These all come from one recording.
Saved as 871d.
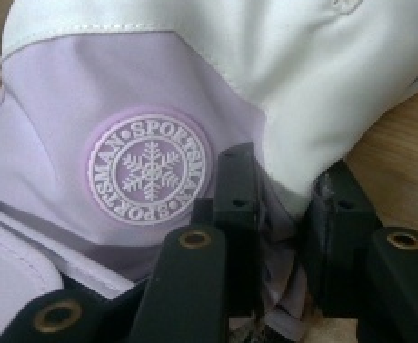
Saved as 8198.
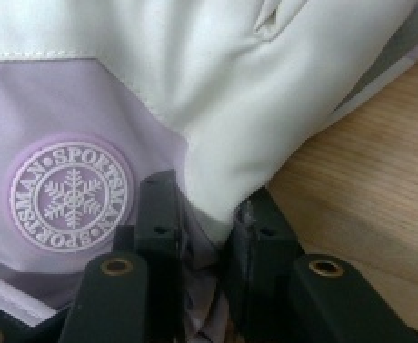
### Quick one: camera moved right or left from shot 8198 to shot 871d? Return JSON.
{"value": "left"}

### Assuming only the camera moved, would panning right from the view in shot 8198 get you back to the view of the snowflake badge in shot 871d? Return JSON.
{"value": "no"}

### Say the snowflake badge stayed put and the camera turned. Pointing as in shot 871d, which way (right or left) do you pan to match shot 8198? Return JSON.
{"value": "right"}

